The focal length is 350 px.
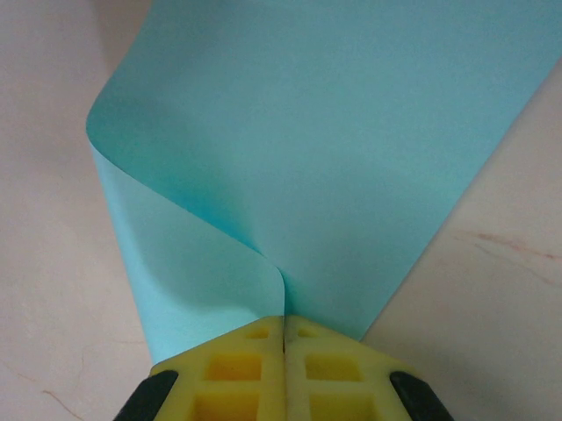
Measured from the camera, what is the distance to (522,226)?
68 millimetres

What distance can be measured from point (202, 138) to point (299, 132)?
0.100 feet

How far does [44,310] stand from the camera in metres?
0.150

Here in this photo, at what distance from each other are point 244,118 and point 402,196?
4.5 centimetres

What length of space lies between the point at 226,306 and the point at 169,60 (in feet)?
0.241

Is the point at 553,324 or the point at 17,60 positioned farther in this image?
the point at 17,60

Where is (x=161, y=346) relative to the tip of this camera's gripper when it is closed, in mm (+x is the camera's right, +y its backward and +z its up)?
(-40, -17, -10)

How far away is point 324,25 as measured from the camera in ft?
0.261

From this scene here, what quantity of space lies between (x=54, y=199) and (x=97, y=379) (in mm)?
75

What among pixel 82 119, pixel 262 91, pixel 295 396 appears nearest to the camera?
pixel 295 396

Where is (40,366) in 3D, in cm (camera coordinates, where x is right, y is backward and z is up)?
(-11.0, -15.8, -7.2)

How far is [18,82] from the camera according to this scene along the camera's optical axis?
0.445ft

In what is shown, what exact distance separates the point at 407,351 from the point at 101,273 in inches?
4.27

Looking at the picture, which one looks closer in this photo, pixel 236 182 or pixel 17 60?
pixel 236 182

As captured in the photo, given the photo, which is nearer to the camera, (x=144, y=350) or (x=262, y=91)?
(x=262, y=91)

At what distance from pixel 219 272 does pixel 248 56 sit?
0.059 m

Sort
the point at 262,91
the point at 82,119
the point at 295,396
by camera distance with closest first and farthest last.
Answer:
the point at 295,396 → the point at 262,91 → the point at 82,119

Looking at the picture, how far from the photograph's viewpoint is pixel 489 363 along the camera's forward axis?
0.074m

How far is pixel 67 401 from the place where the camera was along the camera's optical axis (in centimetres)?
15.2

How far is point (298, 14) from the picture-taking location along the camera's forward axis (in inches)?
3.23

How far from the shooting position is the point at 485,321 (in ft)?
0.240

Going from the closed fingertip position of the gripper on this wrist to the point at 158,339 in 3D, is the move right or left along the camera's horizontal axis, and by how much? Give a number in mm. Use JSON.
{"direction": "left", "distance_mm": 40}

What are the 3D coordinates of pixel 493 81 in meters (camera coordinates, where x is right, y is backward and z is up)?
(0.042, -0.067, 0.025)

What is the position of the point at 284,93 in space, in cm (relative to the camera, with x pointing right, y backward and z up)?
(0.1, -8.6, 2.9)

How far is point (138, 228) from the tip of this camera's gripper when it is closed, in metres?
0.055

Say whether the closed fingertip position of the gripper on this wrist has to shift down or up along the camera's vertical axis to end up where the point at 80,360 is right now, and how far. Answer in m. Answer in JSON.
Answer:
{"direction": "down", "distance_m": 0.029}

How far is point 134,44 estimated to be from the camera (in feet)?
0.348
